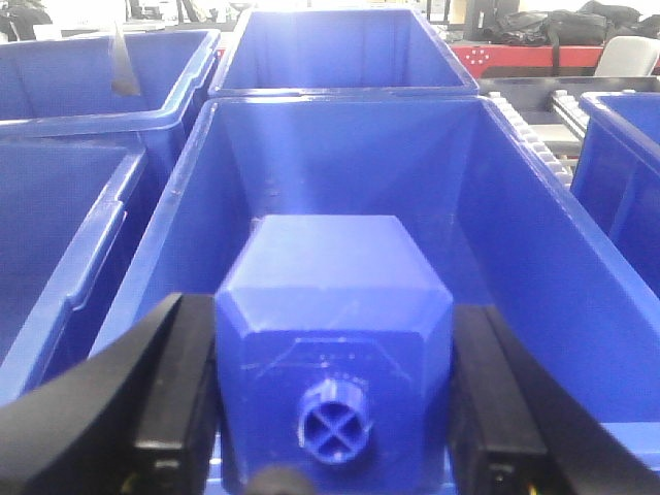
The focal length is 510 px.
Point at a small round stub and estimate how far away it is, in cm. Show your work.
Position in the image: (333, 423)
Endpoints: (334, 380), (334, 464)
Span in pixels = 464 − 380 = 84 px
Actual span ≈ 1.4 cm
Depth = focal length × actual span / span in pixels = 510 × 1.4 / 84 = 8.5 cm
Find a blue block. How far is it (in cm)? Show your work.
Position in the image: (335, 308)
Endpoints: (219, 354), (450, 354)
Span in pixels = 450 − 219 = 231 px
Actual span ≈ 3.9 cm
Depth = focal length × actual span / span in pixels = 510 × 3.9 / 231 = 8.6 cm
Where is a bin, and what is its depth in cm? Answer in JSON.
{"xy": [356, 51], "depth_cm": 101.4}
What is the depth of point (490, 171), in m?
0.579
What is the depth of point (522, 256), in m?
0.494
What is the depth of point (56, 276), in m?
0.356
